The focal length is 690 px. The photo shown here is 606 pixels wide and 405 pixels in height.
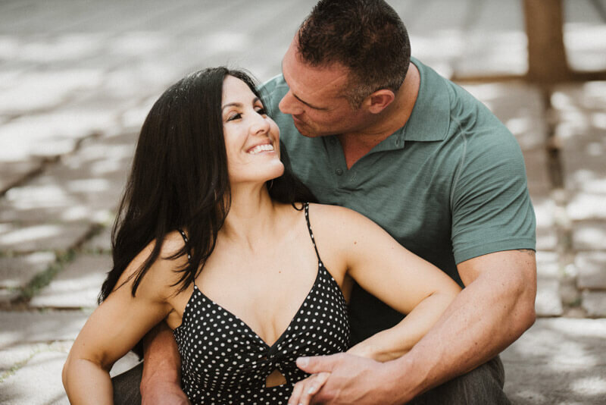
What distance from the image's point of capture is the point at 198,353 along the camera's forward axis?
82.0 inches

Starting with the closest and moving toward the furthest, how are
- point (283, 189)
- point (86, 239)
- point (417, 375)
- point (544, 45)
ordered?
point (417, 375) → point (283, 189) → point (86, 239) → point (544, 45)

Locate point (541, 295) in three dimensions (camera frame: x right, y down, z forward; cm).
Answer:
(115, 45, 332)

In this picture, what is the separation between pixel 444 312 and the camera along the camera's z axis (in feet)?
6.88

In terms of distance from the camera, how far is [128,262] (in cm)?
224

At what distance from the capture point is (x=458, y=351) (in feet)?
6.60

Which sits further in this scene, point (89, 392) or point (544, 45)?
point (544, 45)

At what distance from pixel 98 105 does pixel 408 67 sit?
15.4 feet

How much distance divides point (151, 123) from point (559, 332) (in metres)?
2.02

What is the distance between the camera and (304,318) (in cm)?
211

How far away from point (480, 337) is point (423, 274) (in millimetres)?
266

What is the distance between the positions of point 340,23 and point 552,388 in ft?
5.40

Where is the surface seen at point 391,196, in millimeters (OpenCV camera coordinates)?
(316, -23, 2459)

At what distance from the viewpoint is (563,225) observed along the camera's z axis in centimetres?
397

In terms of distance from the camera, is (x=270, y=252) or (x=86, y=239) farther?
(x=86, y=239)

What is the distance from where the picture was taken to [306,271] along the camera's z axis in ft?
7.31

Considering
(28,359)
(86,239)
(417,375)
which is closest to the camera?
(417,375)

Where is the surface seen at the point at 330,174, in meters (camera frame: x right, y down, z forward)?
(0.10, -0.11, 2.58)

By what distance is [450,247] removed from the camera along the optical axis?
2.53 metres

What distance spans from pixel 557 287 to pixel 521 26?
21.9 feet

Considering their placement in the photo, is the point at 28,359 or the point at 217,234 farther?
the point at 28,359

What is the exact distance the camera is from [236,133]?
2.18 m

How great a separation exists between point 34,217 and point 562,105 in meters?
4.33
